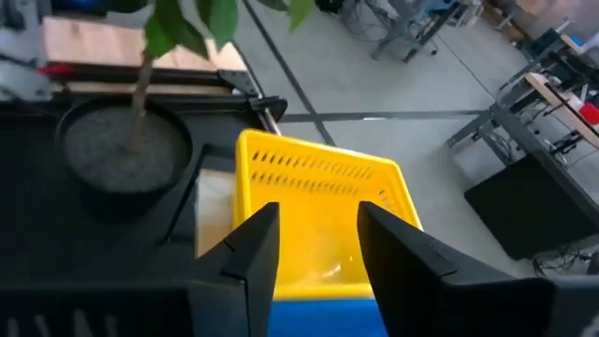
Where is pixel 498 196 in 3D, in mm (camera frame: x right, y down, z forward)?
(1520, 204, 2286)

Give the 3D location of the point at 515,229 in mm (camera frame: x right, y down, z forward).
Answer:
(1585, 440, 2197)

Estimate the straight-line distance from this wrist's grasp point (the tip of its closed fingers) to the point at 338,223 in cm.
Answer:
20.7

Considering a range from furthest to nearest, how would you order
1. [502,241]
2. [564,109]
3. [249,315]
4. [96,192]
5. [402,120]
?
[402,120], [502,241], [564,109], [96,192], [249,315]

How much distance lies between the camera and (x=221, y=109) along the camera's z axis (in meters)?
0.553

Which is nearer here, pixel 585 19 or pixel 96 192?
pixel 96 192

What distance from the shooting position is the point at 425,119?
293.5 centimetres

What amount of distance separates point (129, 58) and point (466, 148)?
313.3 centimetres

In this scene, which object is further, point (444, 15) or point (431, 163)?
point (444, 15)

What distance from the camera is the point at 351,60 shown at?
2.957 meters

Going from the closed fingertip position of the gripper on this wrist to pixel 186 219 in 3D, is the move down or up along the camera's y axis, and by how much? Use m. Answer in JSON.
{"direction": "down", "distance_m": 0.048}

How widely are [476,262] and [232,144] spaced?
47.8cm

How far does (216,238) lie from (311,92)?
7.088ft

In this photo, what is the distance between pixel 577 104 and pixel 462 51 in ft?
7.944

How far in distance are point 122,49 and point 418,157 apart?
7.714 ft

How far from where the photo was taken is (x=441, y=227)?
6.812 feet

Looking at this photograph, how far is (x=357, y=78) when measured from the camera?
2.798m

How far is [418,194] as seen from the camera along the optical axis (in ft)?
7.149

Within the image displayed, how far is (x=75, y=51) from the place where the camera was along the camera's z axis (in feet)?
1.479

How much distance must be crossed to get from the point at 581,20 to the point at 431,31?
70.72 inches

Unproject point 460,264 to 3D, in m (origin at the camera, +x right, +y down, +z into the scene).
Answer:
(0.035, 0.020, 0.065)

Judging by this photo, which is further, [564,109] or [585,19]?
[585,19]

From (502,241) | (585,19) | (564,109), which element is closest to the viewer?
(564,109)

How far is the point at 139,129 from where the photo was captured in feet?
1.022

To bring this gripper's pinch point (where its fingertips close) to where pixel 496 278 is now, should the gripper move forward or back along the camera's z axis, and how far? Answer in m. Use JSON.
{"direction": "back", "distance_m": 0.050}

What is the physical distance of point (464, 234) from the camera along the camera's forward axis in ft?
7.041

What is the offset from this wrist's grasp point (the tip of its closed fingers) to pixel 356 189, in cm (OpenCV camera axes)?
(5.4, 0.3, 21.8)
